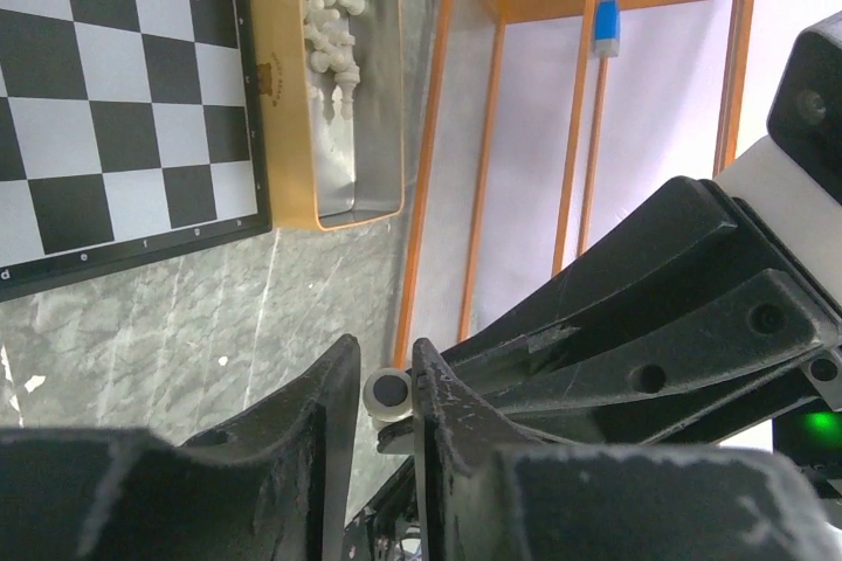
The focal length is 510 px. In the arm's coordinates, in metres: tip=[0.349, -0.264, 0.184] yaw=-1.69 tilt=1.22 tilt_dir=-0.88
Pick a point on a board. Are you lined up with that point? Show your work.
Board: at (87, 151)
Where the gripper would land, going straight down: (49, 292)
Gap right in the picture ≈ 0.010 m
Gap up in the picture ≈ 0.064 m
Picture right, in the arm's axes = (cos(yaw), sin(yaw)) = (cos(-1.69), sin(-1.69)) = (-0.119, -0.993)
Picture up, in the arm's axes = (-sin(yaw), cos(yaw)) = (0.993, -0.119)
Move = gap right × picture right + gap up × picture up = 0.010 × (-0.119, -0.993) + 0.064 × (0.993, -0.119) = (0.062, -0.018) m
Goal = tip + move = (0.349, -0.264) + (0.062, -0.018) = (0.411, -0.282) m
Distance to move = √(0.062² + (-0.018)²) = 0.065 m
Lined up (within 0.02 m)? 0.065 ≥ 0.02, so no
